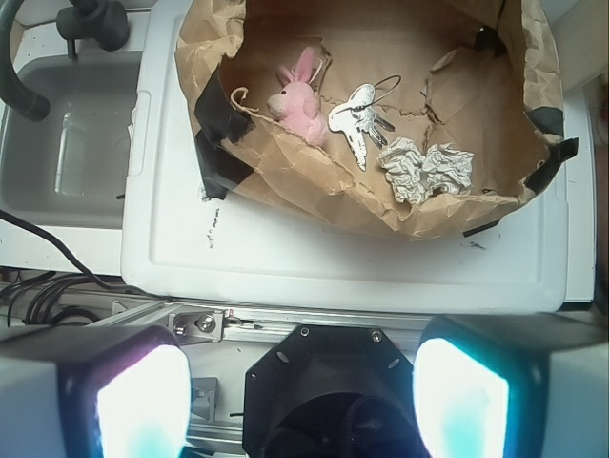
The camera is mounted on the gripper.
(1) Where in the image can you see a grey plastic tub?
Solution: (67, 154)
